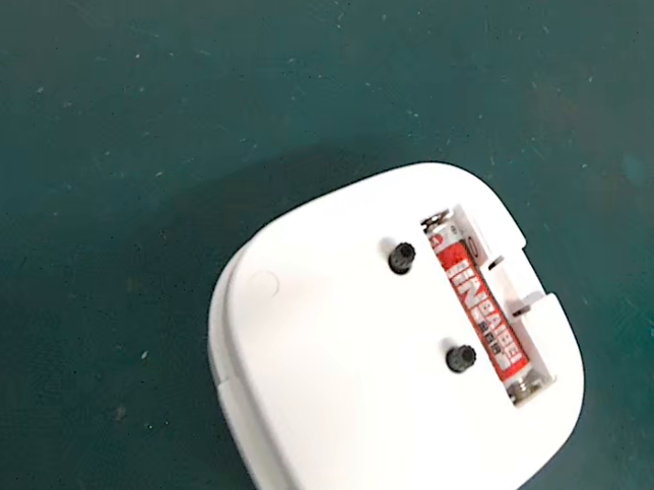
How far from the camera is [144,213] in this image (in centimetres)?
21.3

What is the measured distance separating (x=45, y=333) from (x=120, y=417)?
2.7cm

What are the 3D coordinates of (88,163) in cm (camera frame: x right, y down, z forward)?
(-6.3, -2.2, 21.4)

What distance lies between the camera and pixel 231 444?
199mm

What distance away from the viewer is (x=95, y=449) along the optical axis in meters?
0.19

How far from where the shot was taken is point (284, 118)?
0.24 m

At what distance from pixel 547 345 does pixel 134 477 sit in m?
0.11

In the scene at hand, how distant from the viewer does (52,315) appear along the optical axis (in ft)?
0.65

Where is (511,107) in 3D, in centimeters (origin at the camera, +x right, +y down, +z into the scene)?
(7.4, -5.2, 26.3)

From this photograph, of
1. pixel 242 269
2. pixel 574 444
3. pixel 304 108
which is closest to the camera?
pixel 242 269

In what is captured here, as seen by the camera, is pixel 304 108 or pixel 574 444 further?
pixel 304 108

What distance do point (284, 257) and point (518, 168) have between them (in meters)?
0.12

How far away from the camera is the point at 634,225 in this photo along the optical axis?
0.26 m

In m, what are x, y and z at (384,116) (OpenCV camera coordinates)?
(0.022, -0.044, 0.246)

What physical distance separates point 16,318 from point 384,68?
13.5 centimetres

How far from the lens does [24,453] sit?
0.19 m

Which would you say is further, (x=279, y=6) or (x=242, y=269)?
(x=279, y=6)

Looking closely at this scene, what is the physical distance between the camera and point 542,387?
0.597ft

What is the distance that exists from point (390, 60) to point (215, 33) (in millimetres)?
61

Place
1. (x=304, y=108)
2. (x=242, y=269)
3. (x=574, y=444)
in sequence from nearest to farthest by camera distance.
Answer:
(x=242, y=269), (x=574, y=444), (x=304, y=108)

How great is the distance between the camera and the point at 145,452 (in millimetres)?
194

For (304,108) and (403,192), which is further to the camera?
(304,108)

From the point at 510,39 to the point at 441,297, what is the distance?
14.2 centimetres
